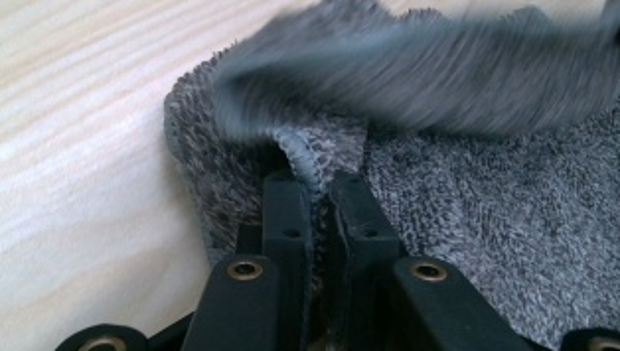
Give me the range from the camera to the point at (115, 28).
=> 16 cm
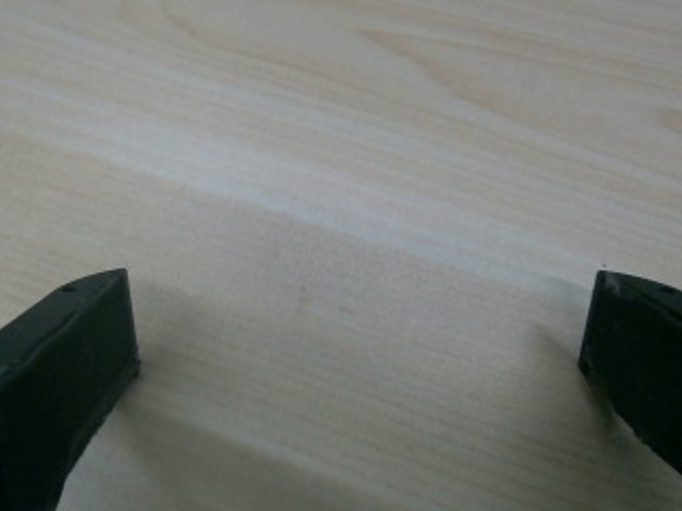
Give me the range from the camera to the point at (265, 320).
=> 10 cm
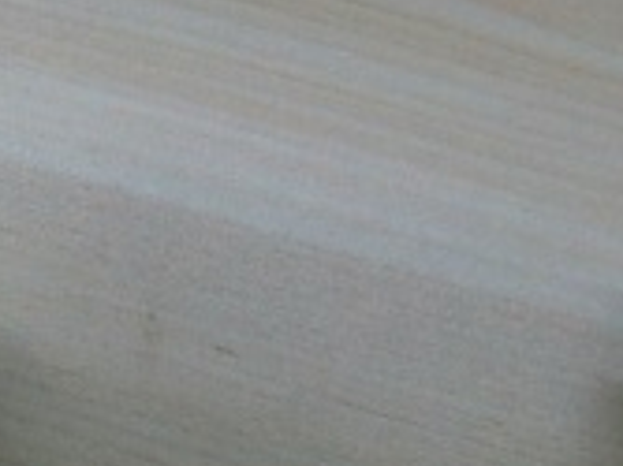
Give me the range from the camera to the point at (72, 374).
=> 10 cm
